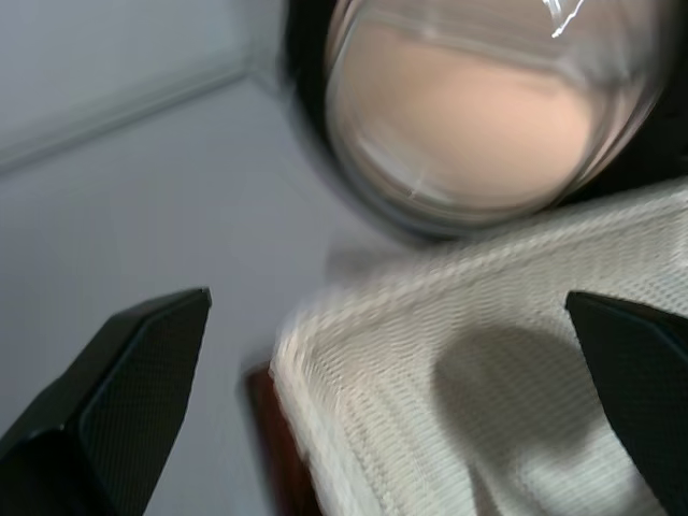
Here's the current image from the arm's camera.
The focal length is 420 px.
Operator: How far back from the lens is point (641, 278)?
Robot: Point (641, 278) sits about 36.9 cm away.
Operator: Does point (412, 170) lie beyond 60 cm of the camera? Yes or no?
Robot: no
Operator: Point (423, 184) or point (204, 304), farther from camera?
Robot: Point (423, 184) sits farther back.
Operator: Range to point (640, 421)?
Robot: 8.4 cm.
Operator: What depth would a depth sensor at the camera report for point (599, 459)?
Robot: Depth: 26.3 cm.
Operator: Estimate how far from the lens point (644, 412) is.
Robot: 8.2 cm or so.
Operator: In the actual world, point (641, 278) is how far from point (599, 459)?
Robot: That's roughly 18.4 cm.
